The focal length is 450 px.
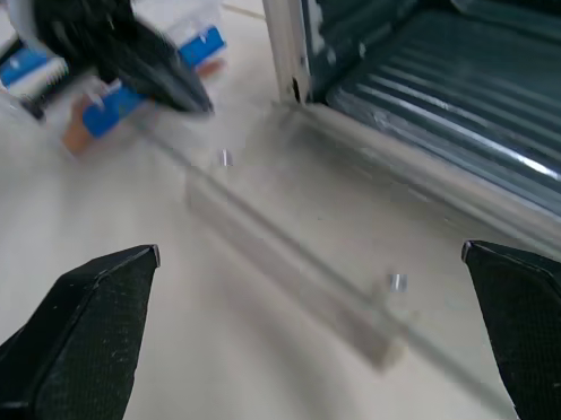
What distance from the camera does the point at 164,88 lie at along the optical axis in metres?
0.23

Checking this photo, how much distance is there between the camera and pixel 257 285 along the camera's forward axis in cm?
26.4

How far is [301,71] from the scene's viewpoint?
11.84 inches

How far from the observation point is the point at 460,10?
359mm

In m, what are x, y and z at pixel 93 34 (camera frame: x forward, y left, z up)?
(0.232, 0.096, 0.091)

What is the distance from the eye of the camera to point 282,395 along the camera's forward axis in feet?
0.71

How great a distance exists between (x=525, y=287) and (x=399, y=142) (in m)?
0.21

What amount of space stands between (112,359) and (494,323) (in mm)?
72

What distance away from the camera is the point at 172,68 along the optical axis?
232mm

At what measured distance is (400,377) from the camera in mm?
212

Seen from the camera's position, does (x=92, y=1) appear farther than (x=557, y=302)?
Yes

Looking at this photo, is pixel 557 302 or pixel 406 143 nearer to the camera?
pixel 557 302

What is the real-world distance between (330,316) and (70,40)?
0.20m

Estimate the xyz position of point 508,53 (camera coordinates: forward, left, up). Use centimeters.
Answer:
(32.0, -16.6, 11.4)

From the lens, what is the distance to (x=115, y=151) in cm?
37.1

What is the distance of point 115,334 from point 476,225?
8.89 inches

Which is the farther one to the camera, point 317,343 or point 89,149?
point 89,149
